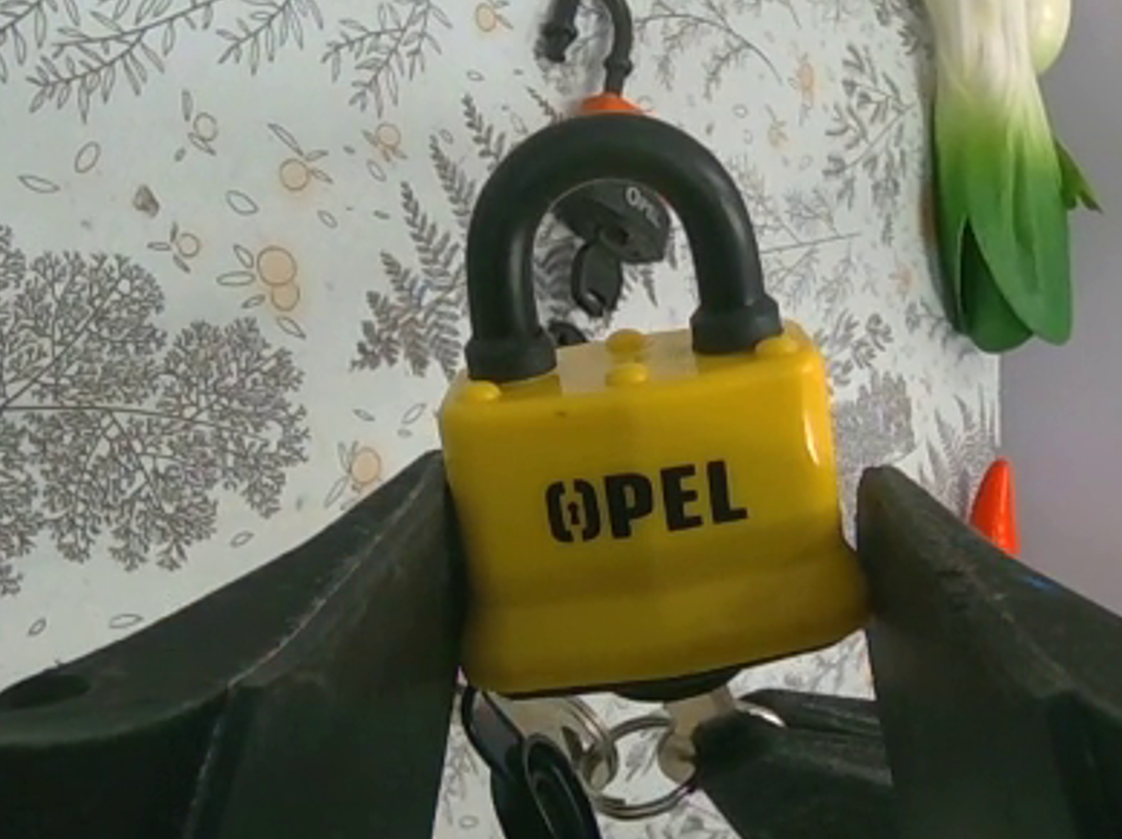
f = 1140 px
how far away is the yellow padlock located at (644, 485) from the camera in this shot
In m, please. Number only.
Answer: 0.12
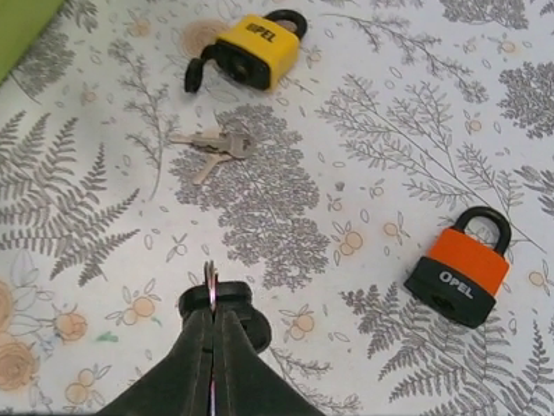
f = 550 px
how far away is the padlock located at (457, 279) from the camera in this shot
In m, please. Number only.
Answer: 0.30
